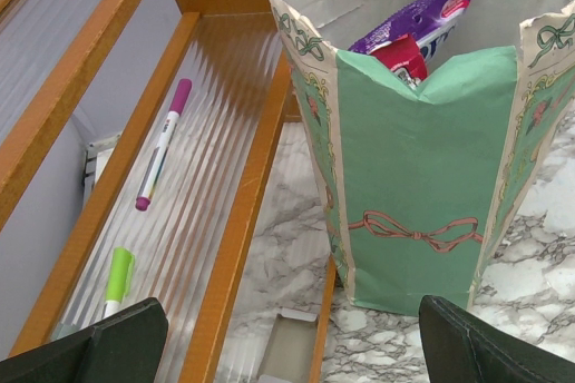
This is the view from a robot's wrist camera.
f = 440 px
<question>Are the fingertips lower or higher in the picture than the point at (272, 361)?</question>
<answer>Higher</answer>
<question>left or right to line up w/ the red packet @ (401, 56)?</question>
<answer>Right</answer>
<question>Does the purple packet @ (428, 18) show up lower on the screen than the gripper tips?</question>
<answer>Nope</answer>
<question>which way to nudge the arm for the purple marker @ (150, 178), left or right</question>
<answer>Left</answer>
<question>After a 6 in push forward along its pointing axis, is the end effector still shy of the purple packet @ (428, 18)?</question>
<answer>Yep</answer>
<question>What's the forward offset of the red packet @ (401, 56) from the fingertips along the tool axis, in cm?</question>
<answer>~19.0 cm</answer>
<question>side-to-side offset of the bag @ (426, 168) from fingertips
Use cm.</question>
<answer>7.8 cm to the right</answer>
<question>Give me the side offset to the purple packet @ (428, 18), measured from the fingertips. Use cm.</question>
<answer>9.2 cm to the right</answer>
